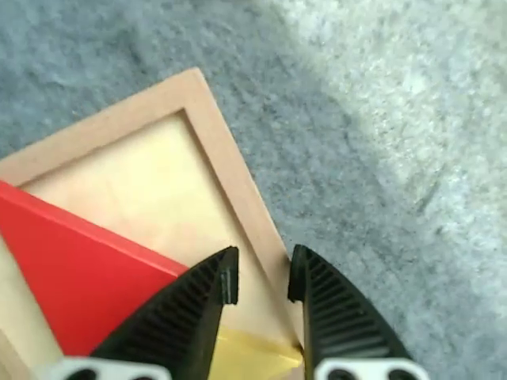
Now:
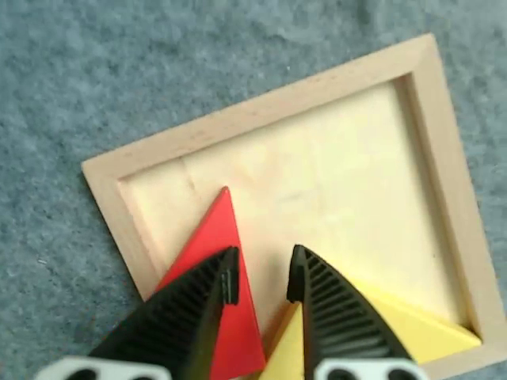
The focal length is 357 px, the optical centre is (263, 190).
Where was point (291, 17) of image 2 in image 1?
[66, 62]
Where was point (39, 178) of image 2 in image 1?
out of view
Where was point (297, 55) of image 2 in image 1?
[78, 99]
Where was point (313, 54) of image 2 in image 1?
[94, 96]
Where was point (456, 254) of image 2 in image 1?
[267, 277]
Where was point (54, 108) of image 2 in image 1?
out of view
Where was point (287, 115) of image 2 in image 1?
[70, 160]
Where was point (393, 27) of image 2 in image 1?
[171, 62]
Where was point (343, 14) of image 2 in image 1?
[117, 55]
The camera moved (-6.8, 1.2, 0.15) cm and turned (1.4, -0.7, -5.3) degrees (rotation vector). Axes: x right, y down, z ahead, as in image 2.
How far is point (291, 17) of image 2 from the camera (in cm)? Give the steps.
In image 1: (66, 62)
Lens distortion: small
Corrected for the turn = (66, 62) rotated by (-1.4, 0.7, 5.3) degrees = (85, 55)
Parallax in x = 85 − 291 = -206 px
Pixels from centre = 85 − 263 = -178 px
Depth = (focal length × move right − pixels from centre × move ahead) ÷ parallax = (357 × (-6.8) − (-178) × 0.15) ÷ (-206) = (-2427.6 − (-26.7)) ÷ (-206) = -2400.9 ÷ (-206) = 11.7 cm
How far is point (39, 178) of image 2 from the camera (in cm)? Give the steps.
In image 1: out of view, so can't triangulate
Depth ≈ 12.9 cm
